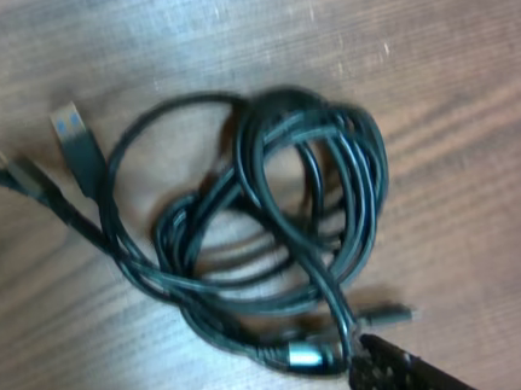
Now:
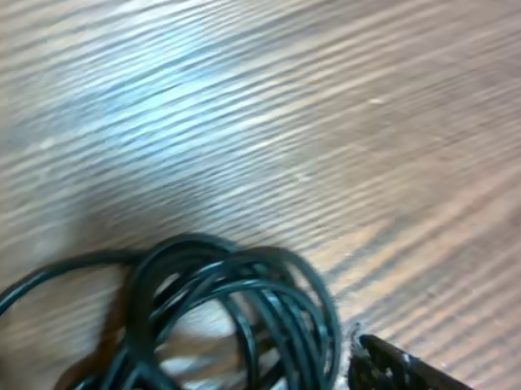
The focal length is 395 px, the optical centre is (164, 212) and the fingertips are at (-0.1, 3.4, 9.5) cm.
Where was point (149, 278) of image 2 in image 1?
[258, 117]
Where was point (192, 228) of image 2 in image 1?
[287, 83]
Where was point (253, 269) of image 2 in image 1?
[337, 122]
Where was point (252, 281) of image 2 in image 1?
[333, 132]
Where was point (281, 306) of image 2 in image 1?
[353, 153]
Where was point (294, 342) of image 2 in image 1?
[358, 181]
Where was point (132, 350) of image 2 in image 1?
[238, 172]
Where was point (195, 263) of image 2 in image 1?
[294, 110]
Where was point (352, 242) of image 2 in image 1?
[413, 112]
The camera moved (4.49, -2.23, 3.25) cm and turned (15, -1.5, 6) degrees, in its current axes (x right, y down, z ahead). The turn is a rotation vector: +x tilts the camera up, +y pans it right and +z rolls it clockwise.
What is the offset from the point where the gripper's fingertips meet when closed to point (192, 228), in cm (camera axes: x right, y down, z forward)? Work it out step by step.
Same point in image 1: (287, 83)
Lens distortion: small
With the camera's turn undone = (287, 83) rotated by (-15, 1.5, -6) degrees = (283, 178)
Disparity in x = 283 − 192 = 91 px
Pixels from centre = 283 − 164 = 119 px
Depth = (focal length × move right − pixels from centre × move ahead) ÷ disparity = (395 × 4.49 − 119 × 3.25) ÷ 91 = (1773.55 − 386.75) ÷ 91 = 1386.8 ÷ 91 = 15.2 cm
Right of the camera = (x − centre x) × depth ÷ focal length = (192 − 164) × 15.2 ÷ 395 = 1.1 cm
Down from the camera = (y − centre y) × depth ÷ focal length = (228 − 212) × 15.2 ÷ 395 = 0.6 cm
Offset = (right, down, depth) − fingertips = (1.1, 0.6, 15.2) − (-0.1, 3.4, 9.5) = (1.2, -2.8, 5.7) cm
Would closing now pinch that exact spot? no
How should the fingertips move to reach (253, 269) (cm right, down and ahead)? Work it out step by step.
Same point in image 1: (337, 122)
Lens distortion: small
With the camera's turn undone = (337, 122) rotated by (-15, 1.5, -6) degrees = (339, 209)
Disparity in x = 339 − 253 = 86 px
Pixels from centre = 339 − 164 = 175 px
Depth = (focal length × move right − pixels from centre × move ahead) ÷ disparity = (395 × 4.49 − 175 × 3.25) ÷ 86 = (1773.55 − 568.75) ÷ 86 = 1204.8 ÷ 86 = 14.0 cm
Right of the camera = (x − centre x) × depth ÷ focal length = (253 − 164) × 14.0 ÷ 395 = 3.2 cm
Down from the camera = (y − centre y) × depth ÷ focal length = (269 − 212) × 14.0 ÷ 395 = 2.0 cm
Offset = (right, down, depth) − fingertips = (3.2, 2.0, 14.0) − (-0.1, 3.4, 9.5) = (3.3, -1.4, 4.5) cm
Would closing now pinch that exact spot? no
